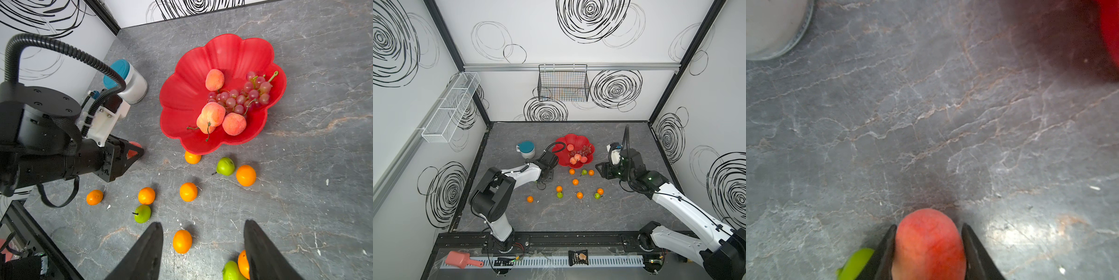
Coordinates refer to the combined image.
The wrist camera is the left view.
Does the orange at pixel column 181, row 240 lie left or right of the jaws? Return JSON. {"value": "left"}
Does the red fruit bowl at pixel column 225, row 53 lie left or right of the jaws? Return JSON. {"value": "right"}
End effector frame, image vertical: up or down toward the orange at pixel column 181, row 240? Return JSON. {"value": "down"}
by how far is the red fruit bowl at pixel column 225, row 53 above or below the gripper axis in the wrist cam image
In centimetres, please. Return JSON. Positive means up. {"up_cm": 9.0}
